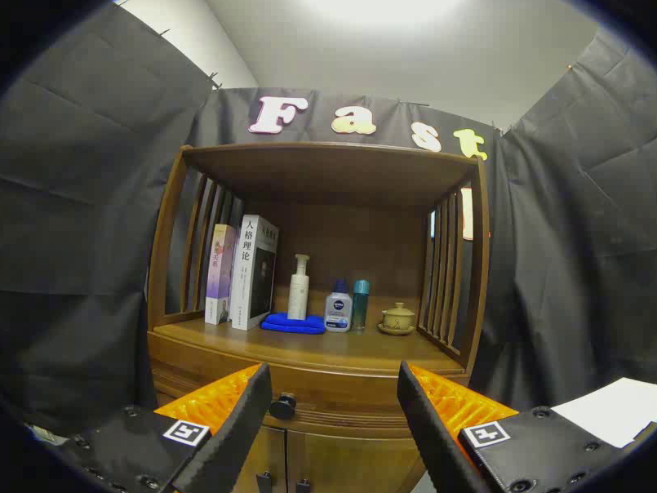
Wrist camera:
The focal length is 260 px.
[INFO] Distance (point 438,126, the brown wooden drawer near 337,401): 167.5 cm
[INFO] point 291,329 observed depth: 53.9 cm
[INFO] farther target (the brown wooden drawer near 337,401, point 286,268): point 286,268
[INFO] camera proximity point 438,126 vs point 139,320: point 139,320
